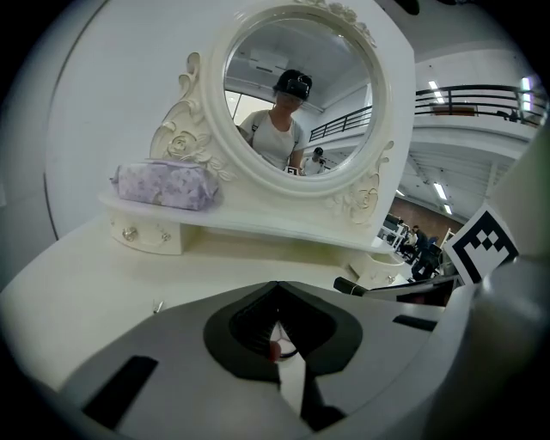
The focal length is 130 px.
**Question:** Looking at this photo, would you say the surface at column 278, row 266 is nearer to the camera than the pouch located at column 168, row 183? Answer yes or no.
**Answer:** no

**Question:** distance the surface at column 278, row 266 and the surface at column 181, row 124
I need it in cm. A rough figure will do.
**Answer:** 37 centimeters

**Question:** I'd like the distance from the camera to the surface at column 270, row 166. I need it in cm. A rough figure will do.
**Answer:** 27 centimeters

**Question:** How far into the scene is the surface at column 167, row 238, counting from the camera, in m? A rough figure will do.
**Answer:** 0.18 meters

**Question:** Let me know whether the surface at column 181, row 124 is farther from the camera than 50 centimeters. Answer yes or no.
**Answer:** no

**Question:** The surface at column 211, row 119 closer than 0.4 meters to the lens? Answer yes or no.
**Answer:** yes

